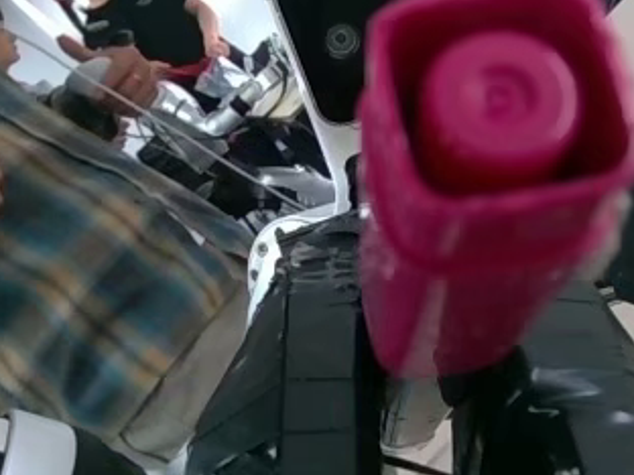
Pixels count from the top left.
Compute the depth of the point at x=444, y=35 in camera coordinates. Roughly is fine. 5 cm
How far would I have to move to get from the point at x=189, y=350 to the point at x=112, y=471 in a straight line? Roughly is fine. 51 cm
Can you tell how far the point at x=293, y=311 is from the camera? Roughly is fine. 7 cm
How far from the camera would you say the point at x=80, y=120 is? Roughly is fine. 94 cm
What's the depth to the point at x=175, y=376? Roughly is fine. 86 cm
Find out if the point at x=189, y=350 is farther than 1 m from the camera no
